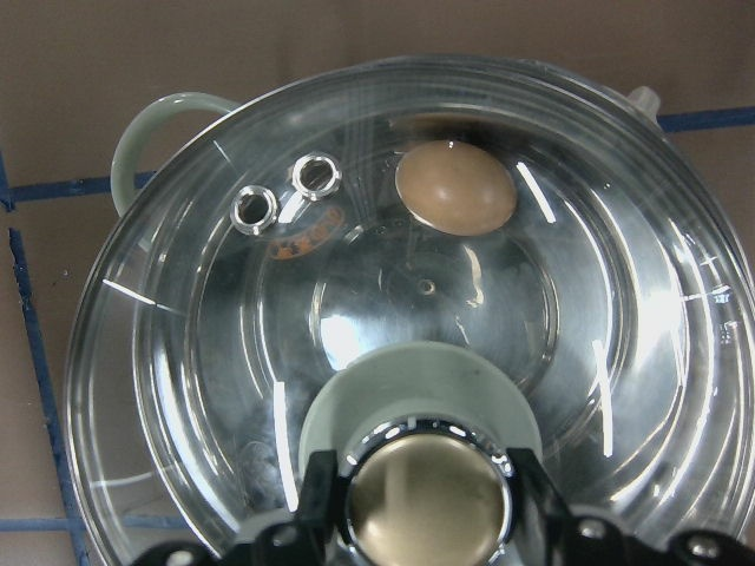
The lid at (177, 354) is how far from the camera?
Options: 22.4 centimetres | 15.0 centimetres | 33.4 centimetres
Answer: 22.4 centimetres
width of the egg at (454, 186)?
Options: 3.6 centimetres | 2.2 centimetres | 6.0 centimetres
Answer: 6.0 centimetres
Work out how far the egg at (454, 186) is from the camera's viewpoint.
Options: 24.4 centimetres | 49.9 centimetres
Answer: 24.4 centimetres
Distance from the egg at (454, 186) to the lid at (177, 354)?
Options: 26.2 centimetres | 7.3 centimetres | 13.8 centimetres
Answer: 13.8 centimetres
